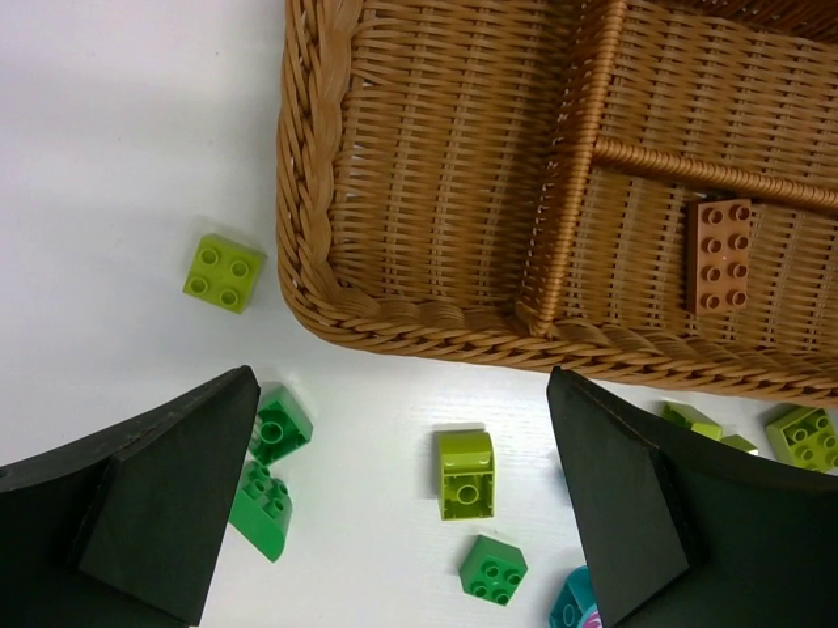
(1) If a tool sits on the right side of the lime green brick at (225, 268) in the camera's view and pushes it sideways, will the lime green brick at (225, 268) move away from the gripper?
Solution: yes
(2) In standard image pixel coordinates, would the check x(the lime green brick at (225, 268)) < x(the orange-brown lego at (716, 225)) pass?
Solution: yes
